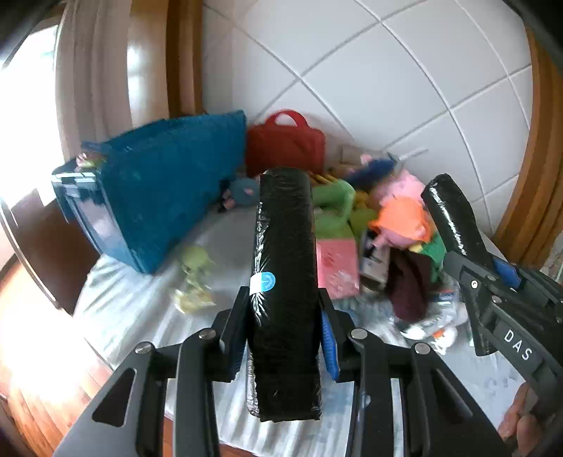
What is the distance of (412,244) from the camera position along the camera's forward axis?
39.3cm

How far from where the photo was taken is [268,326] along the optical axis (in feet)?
0.307

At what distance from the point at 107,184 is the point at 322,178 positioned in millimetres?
557

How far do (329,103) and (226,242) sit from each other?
631 mm

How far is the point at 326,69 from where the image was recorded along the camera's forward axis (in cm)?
60.8

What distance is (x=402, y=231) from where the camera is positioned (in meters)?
0.381

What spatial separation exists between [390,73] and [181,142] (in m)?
0.738

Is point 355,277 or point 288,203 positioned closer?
point 288,203

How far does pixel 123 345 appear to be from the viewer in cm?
30.6

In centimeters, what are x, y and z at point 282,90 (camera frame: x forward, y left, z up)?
(70.6, -0.8, 57.9)

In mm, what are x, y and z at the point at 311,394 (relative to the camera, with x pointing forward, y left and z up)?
(78, -14, -71)

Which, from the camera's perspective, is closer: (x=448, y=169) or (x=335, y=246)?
(x=335, y=246)

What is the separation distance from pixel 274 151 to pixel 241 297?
0.696m

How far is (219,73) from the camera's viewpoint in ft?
2.338

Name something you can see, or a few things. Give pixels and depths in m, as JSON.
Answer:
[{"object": "cloth-covered table", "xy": [141, 309], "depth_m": 0.380}]

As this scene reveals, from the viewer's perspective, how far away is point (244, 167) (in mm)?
808

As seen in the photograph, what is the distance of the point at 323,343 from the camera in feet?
0.281

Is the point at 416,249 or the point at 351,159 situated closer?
the point at 416,249
